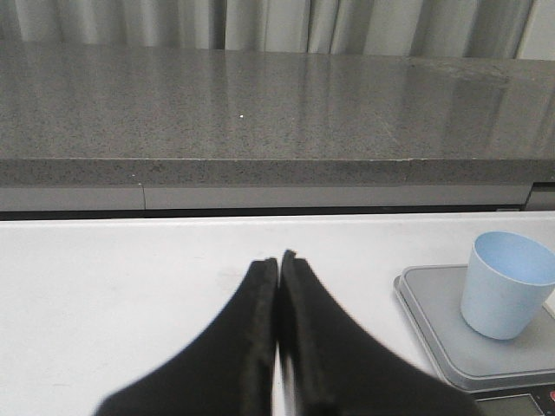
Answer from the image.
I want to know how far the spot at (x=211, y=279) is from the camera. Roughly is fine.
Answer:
0.51 m.
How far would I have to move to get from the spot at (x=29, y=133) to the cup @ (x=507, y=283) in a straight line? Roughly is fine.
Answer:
0.62 m.
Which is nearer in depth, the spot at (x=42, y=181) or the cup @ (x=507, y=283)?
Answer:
The cup @ (x=507, y=283).
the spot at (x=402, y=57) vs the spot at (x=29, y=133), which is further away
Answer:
The spot at (x=402, y=57).
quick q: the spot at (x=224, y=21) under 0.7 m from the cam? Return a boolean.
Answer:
False
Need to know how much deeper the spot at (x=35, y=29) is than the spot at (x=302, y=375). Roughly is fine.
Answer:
0.98 m.
